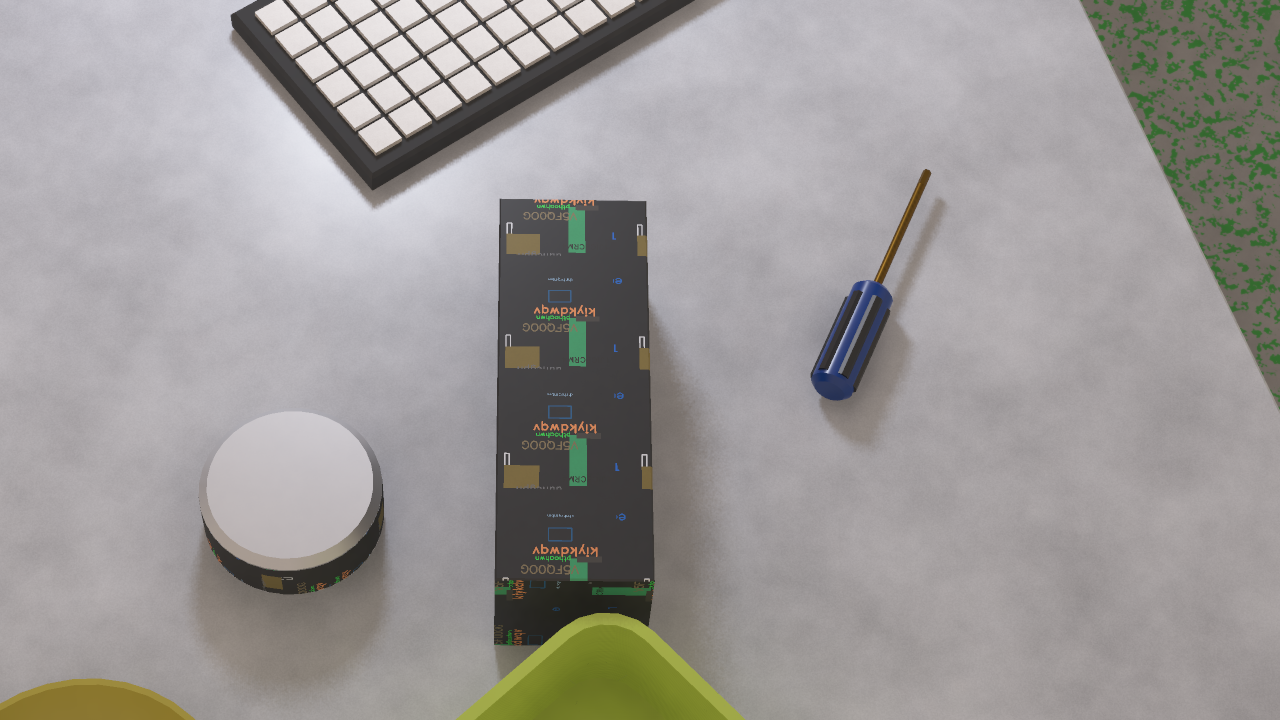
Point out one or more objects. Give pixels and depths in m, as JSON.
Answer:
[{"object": "screwdriver", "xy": [860, 322], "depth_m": 1.249}, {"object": "can", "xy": [292, 501], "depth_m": 1.169}]

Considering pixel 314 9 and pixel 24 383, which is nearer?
pixel 24 383

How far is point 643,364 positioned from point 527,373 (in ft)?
0.18

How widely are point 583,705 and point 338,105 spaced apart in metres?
0.35

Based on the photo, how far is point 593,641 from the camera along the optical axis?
1130mm

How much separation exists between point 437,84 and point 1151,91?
4.480 ft

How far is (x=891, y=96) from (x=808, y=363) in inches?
6.84

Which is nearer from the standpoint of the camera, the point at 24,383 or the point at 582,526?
the point at 582,526

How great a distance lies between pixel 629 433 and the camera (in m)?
1.15

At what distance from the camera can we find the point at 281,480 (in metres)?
1.17

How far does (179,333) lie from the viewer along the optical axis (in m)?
1.25

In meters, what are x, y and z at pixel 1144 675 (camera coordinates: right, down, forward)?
(0.237, 0.148, 1.186)

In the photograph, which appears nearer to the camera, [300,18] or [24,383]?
[24,383]

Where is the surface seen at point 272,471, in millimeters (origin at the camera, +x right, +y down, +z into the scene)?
(-171, 52, 1176)

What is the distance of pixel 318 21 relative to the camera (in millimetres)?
1331

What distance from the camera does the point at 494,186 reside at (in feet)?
4.28

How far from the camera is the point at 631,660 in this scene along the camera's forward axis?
3.744 ft

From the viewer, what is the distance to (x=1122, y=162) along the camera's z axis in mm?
1334
